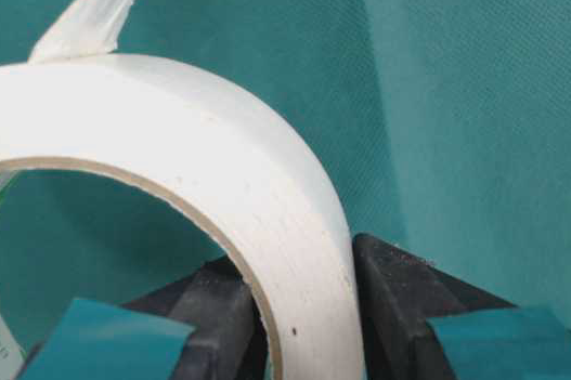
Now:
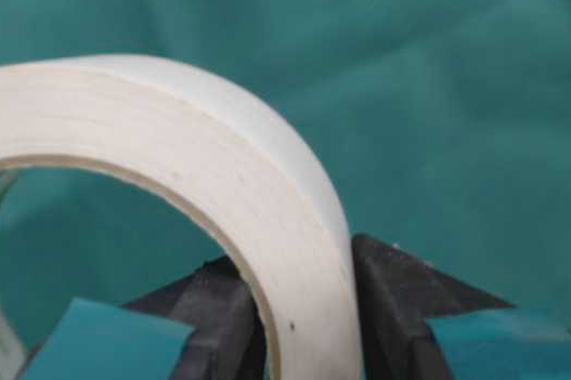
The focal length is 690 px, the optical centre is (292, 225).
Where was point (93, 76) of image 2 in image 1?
moved
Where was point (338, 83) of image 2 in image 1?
out of view
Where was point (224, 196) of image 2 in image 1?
moved
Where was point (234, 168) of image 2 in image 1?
moved
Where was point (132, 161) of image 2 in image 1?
moved
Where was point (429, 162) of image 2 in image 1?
out of view
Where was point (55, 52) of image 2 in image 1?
out of view
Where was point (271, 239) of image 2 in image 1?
moved
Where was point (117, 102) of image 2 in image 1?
moved
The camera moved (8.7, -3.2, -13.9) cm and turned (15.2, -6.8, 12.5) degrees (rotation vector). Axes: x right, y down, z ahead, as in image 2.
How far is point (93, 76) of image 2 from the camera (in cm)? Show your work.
Same point in image 1: it moved, so can't triangulate
Depth ≈ 10.4 cm
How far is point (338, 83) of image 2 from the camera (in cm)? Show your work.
Same point in image 1: out of view, so can't triangulate
Depth ≈ 35.6 cm
